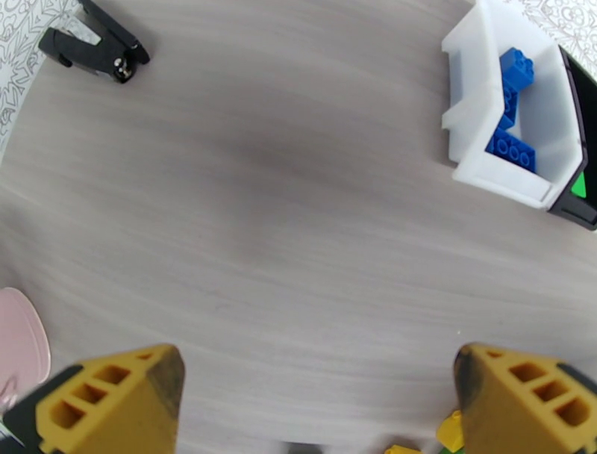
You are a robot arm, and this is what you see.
how far apart the spot at pixel column 421, row 25 and the spot at pixel column 427, row 420
In centimetres, please. Round it. 38
Order the spot at pixel column 421, row 25 and the spot at pixel column 391, row 298 by distance to the camera: which is closest? spot at pixel column 391, row 298
Is the spot at pixel column 185, row 236 farther from the camera than the spot at pixel column 487, row 380, or is it the other way around? spot at pixel column 185, row 236
Depth of the spot at pixel column 233, row 172 from the viewer, in centimetres? Round it. 21
Let me know the depth of the spot at pixel column 199, row 157. In centimetres, please. Round it. 21
